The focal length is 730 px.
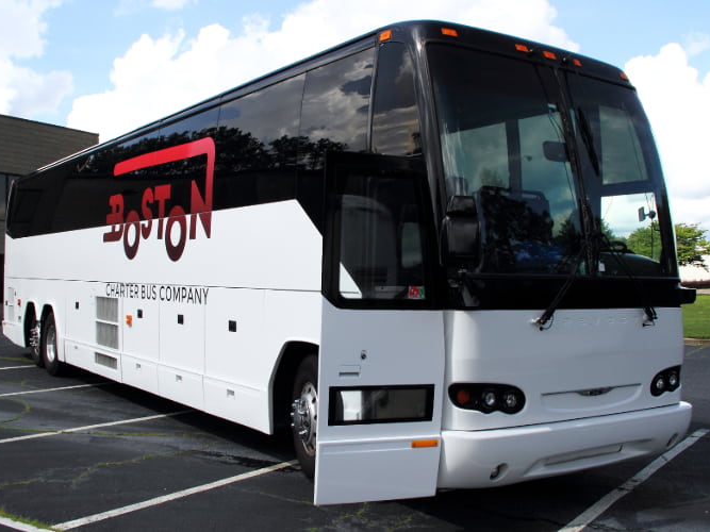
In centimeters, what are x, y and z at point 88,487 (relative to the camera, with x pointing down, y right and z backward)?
(177, -213, -580)

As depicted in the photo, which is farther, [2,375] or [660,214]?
[2,375]

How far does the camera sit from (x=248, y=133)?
269 inches

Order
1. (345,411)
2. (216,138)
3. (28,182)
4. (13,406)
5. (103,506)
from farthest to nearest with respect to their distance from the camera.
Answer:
(28,182)
(13,406)
(216,138)
(103,506)
(345,411)

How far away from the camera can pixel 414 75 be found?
4927mm

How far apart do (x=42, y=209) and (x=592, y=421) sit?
1040cm

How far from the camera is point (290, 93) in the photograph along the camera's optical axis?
6424 millimetres

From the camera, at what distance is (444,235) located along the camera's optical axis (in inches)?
174

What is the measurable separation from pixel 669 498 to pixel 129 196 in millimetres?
6909

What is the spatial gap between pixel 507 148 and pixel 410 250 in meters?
0.98

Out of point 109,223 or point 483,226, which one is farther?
point 109,223

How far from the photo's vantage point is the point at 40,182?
41.4 feet

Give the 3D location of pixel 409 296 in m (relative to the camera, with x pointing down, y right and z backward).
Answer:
(0.19, 0.35, -4.65)

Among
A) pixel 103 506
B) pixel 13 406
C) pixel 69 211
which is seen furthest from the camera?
pixel 69 211

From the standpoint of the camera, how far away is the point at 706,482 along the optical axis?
19.6 ft

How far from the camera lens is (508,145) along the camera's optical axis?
491 centimetres

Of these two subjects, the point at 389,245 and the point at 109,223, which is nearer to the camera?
the point at 389,245

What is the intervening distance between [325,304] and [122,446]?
380cm

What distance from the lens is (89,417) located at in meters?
8.70

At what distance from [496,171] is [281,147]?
2.20 m

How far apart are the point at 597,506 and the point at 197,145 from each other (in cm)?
518

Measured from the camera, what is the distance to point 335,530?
4.86 meters

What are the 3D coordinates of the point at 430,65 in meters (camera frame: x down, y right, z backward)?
(-1.34, 0.51, -4.87)
